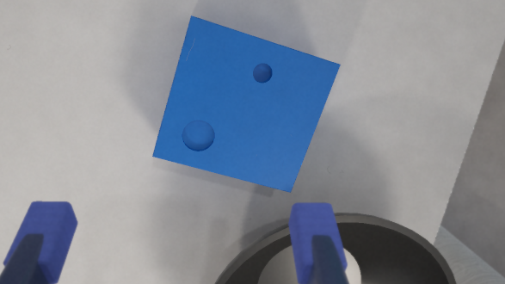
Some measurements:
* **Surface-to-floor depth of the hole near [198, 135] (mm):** 3
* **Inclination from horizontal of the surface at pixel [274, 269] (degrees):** 0
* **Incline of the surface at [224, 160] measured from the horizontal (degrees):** 0
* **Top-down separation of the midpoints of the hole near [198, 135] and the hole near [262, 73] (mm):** 50
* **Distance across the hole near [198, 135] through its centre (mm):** 19
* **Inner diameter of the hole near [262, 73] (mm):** 11
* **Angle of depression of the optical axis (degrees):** 70
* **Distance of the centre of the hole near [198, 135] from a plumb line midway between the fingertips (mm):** 13
